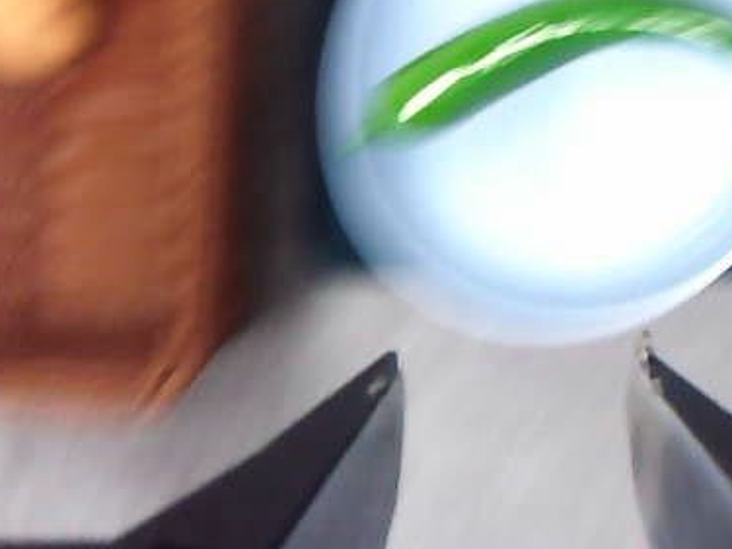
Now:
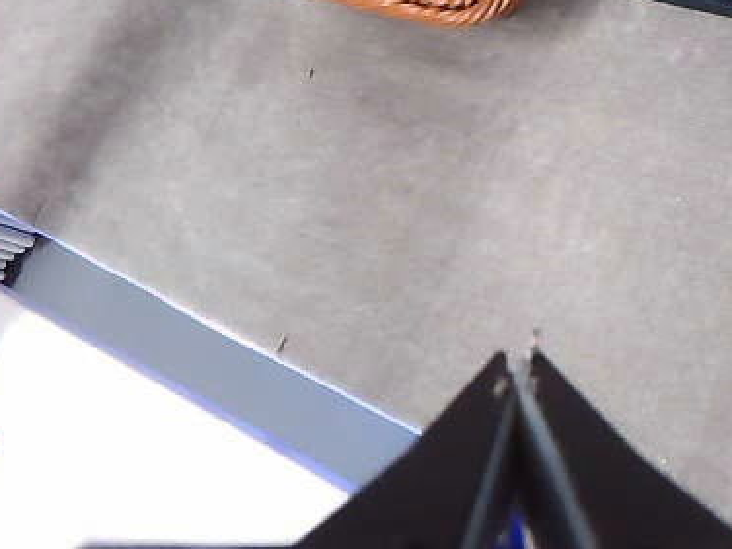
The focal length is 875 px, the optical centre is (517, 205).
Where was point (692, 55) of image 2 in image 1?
[422, 345]
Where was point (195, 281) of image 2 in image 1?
out of view
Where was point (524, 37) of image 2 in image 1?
[254, 365]
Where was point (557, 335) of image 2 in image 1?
out of view
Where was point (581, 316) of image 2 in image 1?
out of view
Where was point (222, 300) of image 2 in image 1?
out of view
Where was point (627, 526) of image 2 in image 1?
on the gripper
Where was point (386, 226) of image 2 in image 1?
out of view
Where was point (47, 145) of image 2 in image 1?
out of view
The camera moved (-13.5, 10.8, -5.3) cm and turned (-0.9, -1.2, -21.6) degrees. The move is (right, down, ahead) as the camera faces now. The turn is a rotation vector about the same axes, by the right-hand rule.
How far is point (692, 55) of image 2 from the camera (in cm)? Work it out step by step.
Match in image 1: (422, 345)
Lens distortion: small
Without the rotation = (422, 345) rotated by (0.9, 1.2, 21.6) degrees = (398, 290)
Shift in x = 398 - 692 = -294 px
Pixels from centre = 398 - 517 = -119 px
Depth = (focal length · move right - pixels from centre · move ahead) / shift = (875 · (-13.5) - (-119) · (-5.3)) / (-294) = (-11812.5 - 630.7) / (-294) = -12443.2 / (-294) = 42.3 cm
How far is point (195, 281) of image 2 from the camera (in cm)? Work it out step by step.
Match in image 1: out of view, so can't triangulate
Estimated depth ≈ 50.0 cm
